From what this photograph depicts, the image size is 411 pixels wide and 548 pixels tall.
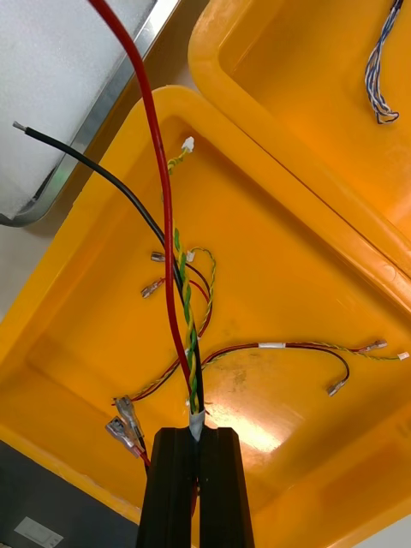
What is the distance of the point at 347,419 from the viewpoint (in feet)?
1.037

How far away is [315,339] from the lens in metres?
0.288

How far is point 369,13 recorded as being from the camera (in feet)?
0.673

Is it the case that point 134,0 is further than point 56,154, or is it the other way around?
point 56,154

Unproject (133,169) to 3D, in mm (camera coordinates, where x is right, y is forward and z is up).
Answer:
(-38, 196, 60)

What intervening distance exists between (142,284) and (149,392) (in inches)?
4.40

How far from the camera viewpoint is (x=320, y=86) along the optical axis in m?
0.222

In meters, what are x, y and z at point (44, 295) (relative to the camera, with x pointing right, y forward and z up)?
(-0.104, 0.226, -0.015)

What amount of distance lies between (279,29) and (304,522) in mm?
408

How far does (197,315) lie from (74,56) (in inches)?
8.29

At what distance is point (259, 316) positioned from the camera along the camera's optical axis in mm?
286

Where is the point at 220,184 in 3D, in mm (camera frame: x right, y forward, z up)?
(17, 251, 66)

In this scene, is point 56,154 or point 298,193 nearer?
point 298,193

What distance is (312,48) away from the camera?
0.704 feet

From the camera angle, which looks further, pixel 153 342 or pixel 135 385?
pixel 135 385

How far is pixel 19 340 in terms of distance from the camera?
253 millimetres

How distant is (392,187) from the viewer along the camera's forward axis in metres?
0.239

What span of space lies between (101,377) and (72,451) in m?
0.067

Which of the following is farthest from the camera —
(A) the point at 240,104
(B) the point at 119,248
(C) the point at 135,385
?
(C) the point at 135,385

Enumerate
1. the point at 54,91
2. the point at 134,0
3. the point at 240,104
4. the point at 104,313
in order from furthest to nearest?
the point at 104,313 → the point at 54,91 → the point at 134,0 → the point at 240,104

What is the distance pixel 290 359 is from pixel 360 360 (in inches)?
2.36

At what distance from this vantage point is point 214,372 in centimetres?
31.1

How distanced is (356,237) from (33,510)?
1.656 ft
